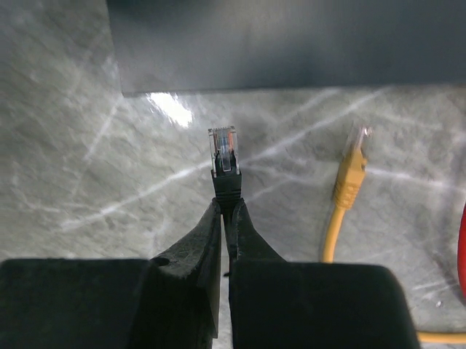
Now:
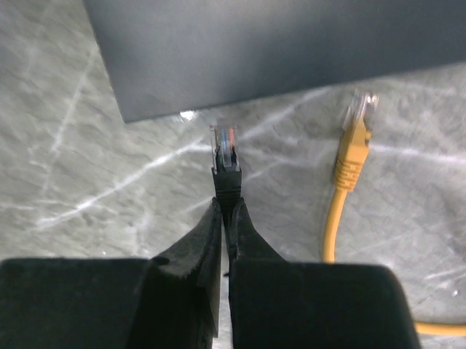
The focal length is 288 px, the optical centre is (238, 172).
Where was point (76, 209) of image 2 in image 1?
[100, 213]
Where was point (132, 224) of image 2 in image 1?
[151, 229]
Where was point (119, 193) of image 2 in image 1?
[142, 200]
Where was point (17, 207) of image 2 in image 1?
[44, 209]
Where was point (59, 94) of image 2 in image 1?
[97, 110]
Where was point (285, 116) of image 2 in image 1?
[296, 140]
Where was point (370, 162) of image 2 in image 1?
[368, 183]
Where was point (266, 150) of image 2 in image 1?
[278, 169]
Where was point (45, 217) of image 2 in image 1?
[70, 219]
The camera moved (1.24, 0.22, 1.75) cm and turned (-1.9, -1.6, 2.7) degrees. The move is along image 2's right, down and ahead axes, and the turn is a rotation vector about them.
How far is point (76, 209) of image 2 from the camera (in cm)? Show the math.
Same point in image 1: (100, 213)
Lens distortion: small
Without the rotation = (100, 213) rotated by (1.9, 1.6, -2.7) degrees = (112, 209)
Shift in x = 112 − 76 = 36 px
Pixels from centre = 112 − 238 = -126 px
Depth = (focal length × move right − pixels from centre × move ahead) / shift = (288 × 1.24 − (-126) × 1.75) / 36 = (357.12 − (-220.5)) / 36 = 577.62 / 36 = 16.0 cm
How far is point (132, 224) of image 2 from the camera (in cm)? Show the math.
Same point in image 1: (151, 229)
Lens distortion: small
Without the rotation = (151, 229) rotated by (1.9, 1.6, -2.7) degrees = (163, 223)
Shift in x = 163 − 132 = 31 px
Pixels from centre = 163 − 238 = -75 px
Depth = (focal length × move right − pixels from centre × move ahead) / shift = (288 × 1.24 − (-75) × 1.75) / 31 = (357.12 − (-131.25)) / 31 = 488.37 / 31 = 15.8 cm
